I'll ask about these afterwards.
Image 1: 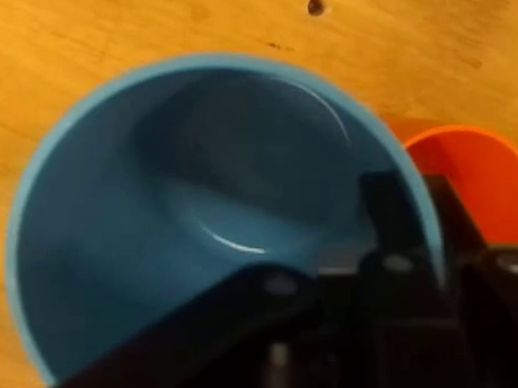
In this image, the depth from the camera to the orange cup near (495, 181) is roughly 38.1 centimetres.
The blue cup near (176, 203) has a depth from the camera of 20.5 centimetres.
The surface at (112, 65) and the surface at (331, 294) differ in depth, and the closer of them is the surface at (331, 294).
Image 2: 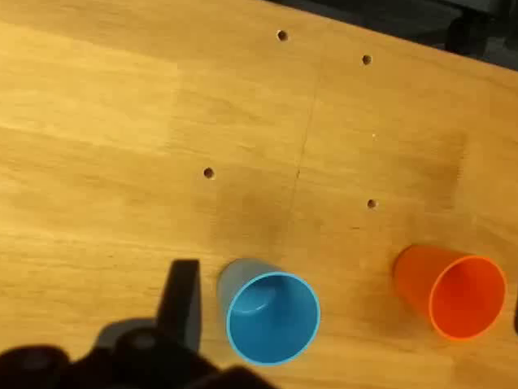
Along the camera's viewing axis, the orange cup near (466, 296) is 59.0 centimetres out.
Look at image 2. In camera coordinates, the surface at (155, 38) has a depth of 49.8 centimetres.
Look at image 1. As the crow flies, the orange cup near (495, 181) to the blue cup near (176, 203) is 21.9 centimetres.
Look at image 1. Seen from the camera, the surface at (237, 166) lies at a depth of 20.5 centimetres.
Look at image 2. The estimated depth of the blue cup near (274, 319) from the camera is 55.1 centimetres.
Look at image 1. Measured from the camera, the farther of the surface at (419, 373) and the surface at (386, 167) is the surface at (386, 167).
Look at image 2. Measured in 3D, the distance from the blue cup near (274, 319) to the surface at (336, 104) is 20.6 centimetres.
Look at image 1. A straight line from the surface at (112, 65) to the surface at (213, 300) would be 28.8 centimetres long.
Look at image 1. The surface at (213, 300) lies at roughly 11.7 centimetres from the camera.
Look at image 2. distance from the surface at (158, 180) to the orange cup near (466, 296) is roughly 32.2 centimetres
